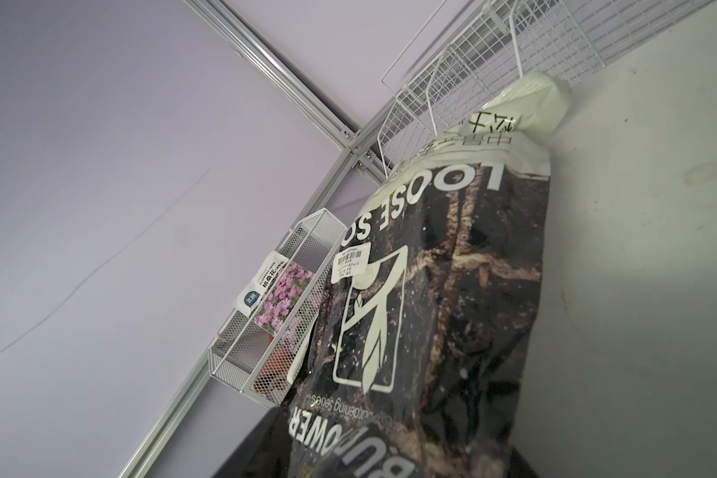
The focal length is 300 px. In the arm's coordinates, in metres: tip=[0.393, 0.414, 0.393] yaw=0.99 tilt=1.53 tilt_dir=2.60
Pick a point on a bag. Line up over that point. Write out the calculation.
Bag: at (410, 331)
Going straight down, the gripper lands at: (374, 426)
Offset right in the image: about 0.022 m
Offset up in the image: about 0.021 m
Image right, in the arm's axes = (cos(yaw), sin(yaw)) = (cos(0.99), sin(0.99)) = (0.549, 0.836)
Image up, in the arm's axes = (-sin(yaw), cos(yaw)) = (-0.836, 0.549)
Move = offset right * image right + offset up * image up = 0.022 * (0.549, 0.836) + 0.021 * (-0.836, 0.549) = (-0.005, 0.030) m
Target = tip + move = (0.393, 0.414) + (-0.005, 0.030) = (0.388, 0.444) m
Length of the move = sqrt((-0.005)^2 + 0.030^2) = 0.030 m
Lined up to begin with (within 0.02 m)? 0.030 >= 0.02, so no
